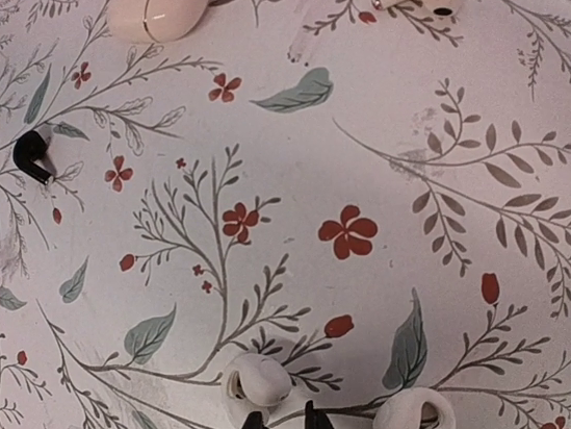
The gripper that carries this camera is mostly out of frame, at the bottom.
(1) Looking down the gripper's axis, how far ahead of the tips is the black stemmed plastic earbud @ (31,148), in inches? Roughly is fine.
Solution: 3
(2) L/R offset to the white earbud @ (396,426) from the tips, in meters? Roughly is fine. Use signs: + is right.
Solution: +0.03
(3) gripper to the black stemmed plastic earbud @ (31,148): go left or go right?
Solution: left
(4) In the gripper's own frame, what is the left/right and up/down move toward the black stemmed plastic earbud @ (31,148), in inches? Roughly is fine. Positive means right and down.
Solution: -5, -3
